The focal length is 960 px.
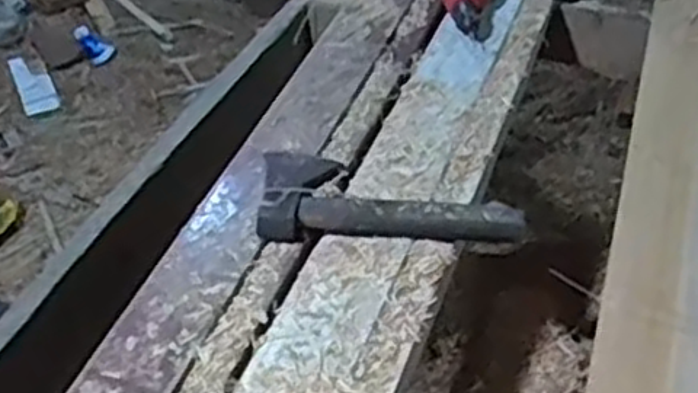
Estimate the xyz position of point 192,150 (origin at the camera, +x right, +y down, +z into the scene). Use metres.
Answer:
(-0.187, -0.055, 1.146)

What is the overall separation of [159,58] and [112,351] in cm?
161.8

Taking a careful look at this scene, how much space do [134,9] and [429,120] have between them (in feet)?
5.392

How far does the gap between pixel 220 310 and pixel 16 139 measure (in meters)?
1.452

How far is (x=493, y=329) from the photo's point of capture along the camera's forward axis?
3.807 feet

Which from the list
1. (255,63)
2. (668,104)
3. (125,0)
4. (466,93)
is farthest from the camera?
(125,0)

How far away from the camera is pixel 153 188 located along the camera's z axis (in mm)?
1096

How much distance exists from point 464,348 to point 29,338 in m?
0.609

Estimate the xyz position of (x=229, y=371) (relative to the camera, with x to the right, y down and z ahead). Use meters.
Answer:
(-0.106, 0.155, 0.848)

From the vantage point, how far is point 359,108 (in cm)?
113.8

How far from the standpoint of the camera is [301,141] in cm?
108.4

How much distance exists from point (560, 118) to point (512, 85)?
841mm

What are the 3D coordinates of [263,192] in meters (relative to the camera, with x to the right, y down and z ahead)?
(-0.088, -0.004, 0.996)

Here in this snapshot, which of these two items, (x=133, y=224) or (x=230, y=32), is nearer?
(x=133, y=224)

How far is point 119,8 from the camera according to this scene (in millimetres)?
2608

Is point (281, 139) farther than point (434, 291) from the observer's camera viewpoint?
Yes

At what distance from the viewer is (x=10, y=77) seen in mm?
2311

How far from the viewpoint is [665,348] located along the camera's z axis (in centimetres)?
80.0

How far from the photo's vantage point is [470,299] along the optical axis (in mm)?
1337

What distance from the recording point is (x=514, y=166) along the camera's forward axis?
1.836 metres

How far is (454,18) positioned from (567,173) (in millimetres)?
728

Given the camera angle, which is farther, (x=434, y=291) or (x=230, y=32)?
(x=230, y=32)

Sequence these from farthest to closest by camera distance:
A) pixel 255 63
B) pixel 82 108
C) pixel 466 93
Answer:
1. pixel 82 108
2. pixel 255 63
3. pixel 466 93
